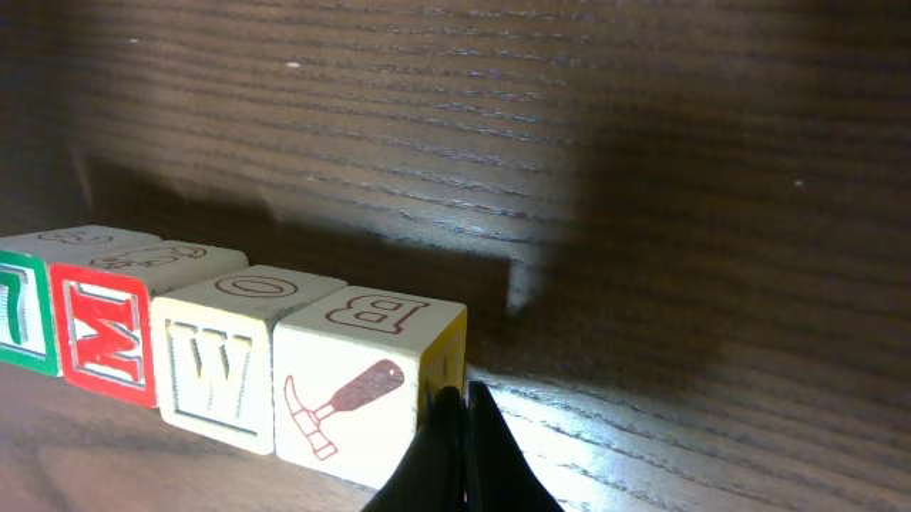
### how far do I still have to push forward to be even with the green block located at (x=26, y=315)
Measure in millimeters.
21 mm.

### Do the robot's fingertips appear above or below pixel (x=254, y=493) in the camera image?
Above.

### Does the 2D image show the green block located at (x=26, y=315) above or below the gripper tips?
Above.

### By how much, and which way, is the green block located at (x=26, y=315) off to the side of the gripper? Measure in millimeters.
Left by 102 mm.

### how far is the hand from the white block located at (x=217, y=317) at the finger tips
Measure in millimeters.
51 mm.

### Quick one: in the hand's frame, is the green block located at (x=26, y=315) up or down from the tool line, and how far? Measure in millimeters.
Up by 12 mm.

